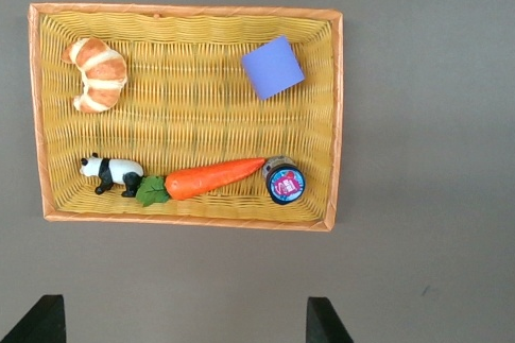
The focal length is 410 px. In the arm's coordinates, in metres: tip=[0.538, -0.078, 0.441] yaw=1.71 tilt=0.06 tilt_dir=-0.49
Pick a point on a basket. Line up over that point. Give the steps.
Basket: at (190, 110)
Going straight down, the gripper lands at: (214, 170)
Error right in the image ~ -0.033 m
Error up in the image ~ 0.083 m
Image right, in the arm's axes = (cos(yaw), sin(yaw)) = (cos(1.71), sin(1.71)) = (-0.139, 0.990)
Image up, in the arm's axes = (-sin(yaw), cos(yaw)) = (-0.990, -0.139)
Move = error right * image right + error up * image up = -0.033 * (-0.139, 0.990) + 0.083 * (-0.990, -0.139) = (-0.078, -0.044) m
New position = tip + move = (0.538, -0.078) + (-0.078, -0.044) = (0.460, -0.122) m
Distance to move = sqrt((-0.078)**2 + (-0.044)**2) = 0.090 m
Lined up to begin with (within 0.02 m)? 0.090 >= 0.02, so no
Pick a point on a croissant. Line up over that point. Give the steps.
Croissant: at (103, 68)
Going straight down, the gripper lands at: (214, 170)
Error right in the image ~ -0.141 m
Error up in the image ~ 0.141 m
Image right, in the arm's axes = (cos(yaw), sin(yaw)) = (cos(1.71), sin(1.71)) = (-0.139, 0.990)
Image up, in the arm's axes = (-sin(yaw), cos(yaw)) = (-0.990, -0.139)
Move = error right * image right + error up * image up = -0.141 * (-0.139, 0.990) + 0.141 * (-0.990, -0.139) = (-0.120, -0.159) m
New position = tip + move = (0.538, -0.078) + (-0.120, -0.159) = (0.418, -0.237) m
Distance to move = sqrt((-0.120)**2 + (-0.159)**2) = 0.199 m
Lined up to begin with (within 0.02 m)? 0.199 >= 0.02, so no
